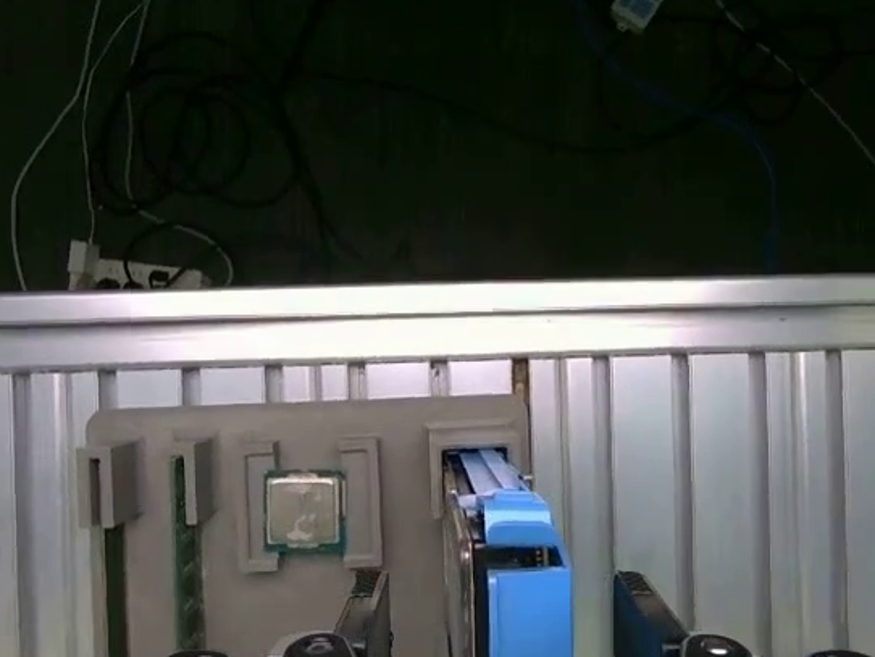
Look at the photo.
If the small square silver processor chip seen at (302, 514) tows the disk seen at (527, 620) behind it, which way is the pair heading in the image, right or left?
Left.
Measuring horizontal pixel position from the image's left edge, is the disk seen at (527, 620) farther from that edge than the small square silver processor chip seen at (302, 514)?
Yes.
Suppose the lens is sharp at the distance of the disk seen at (527, 620). Is the small square silver processor chip seen at (302, 514) blurry from being behind the focus or in front of the focus?
Behind the focus.
Pulled directly away from the camera, would the small square silver processor chip seen at (302, 514) lead the way ahead of the disk seen at (527, 620)?
Yes.
